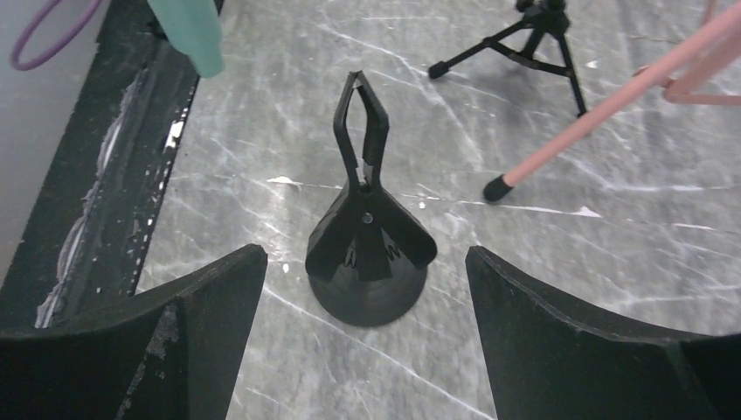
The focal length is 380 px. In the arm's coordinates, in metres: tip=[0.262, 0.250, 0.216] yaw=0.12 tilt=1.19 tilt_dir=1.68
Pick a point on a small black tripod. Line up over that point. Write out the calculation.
Small black tripod: at (551, 17)
Where the gripper would land: (366, 300)
Gap right in the picture ~ 0.166 m
Gap up in the picture ~ 0.243 m
Picture right, in the arm's axes = (cos(yaw), sin(yaw)) = (cos(0.12), sin(0.12)) = (0.993, 0.120)
Picture up, in the arm's axes = (-sin(yaw), cos(yaw)) = (-0.120, 0.993)
Move = gap right * picture right + gap up * picture up = 0.166 * (0.993, 0.120) + 0.243 * (-0.120, 0.993) = (0.136, 0.261) m
Target = tip + move = (0.262, 0.250) + (0.136, 0.261) = (0.398, 0.511) m
Distance to move = sqrt(0.136**2 + 0.261**2) = 0.294 m
Lined up before the move (within 0.02 m)? 0.294 >= 0.02, so no
